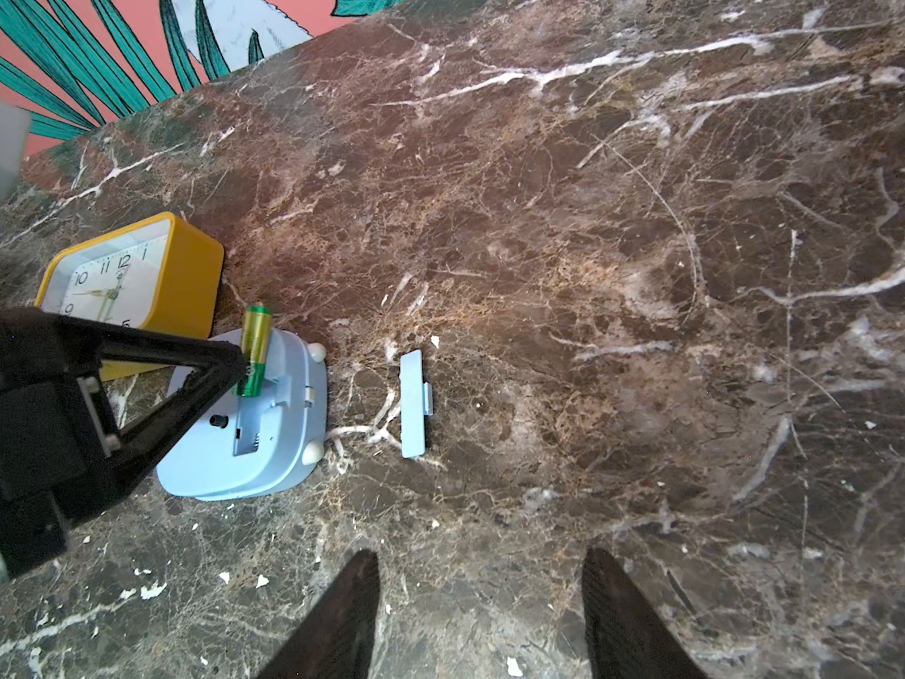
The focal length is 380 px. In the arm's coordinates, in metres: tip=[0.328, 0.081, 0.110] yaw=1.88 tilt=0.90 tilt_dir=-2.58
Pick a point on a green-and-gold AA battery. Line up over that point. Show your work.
Green-and-gold AA battery: at (257, 317)
Going straight down, the gripper lands at: (541, 544)
Gap right in the picture ≈ -0.135 m
Gap up in the picture ≈ 0.102 m
Picture right, in the arm's axes = (cos(yaw), sin(yaw)) = (cos(1.88), sin(1.88)) = (-0.304, 0.953)
Picture up, in the arm's axes = (-sin(yaw), cos(yaw)) = (-0.953, -0.304)
Move = gap right × picture right + gap up × picture up = -0.135 × (-0.304, 0.953) + 0.102 × (-0.953, -0.304) = (-0.056, -0.160) m
New position = tip + move = (0.328, 0.081) + (-0.056, -0.160) = (0.272, -0.079) m
Distance to move = √((-0.056)² + (-0.160)²) = 0.170 m
Lined up to begin with (within 0.02 m)? 0.170 ≥ 0.02, so no
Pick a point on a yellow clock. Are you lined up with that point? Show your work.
Yellow clock: at (139, 276)
Going straight down, the gripper lands at: (541, 544)
Gap right in the picture ≈ -0.299 m
Gap up in the picture ≈ 0.173 m
Picture right, in the arm's axes = (cos(yaw), sin(yaw)) = (cos(1.88), sin(1.88)) = (-0.304, 0.953)
Picture up, in the arm's axes = (-sin(yaw), cos(yaw)) = (-0.953, -0.304)
Move = gap right × picture right + gap up × picture up = -0.299 × (-0.304, 0.953) + 0.173 × (-0.953, -0.304) = (-0.074, -0.338) m
New position = tip + move = (0.328, 0.081) + (-0.074, -0.338) = (0.254, -0.257) m
Distance to move = √((-0.074)² + (-0.338)²) = 0.346 m
Lined up (within 0.02 m)? 0.346 ≥ 0.02, so no
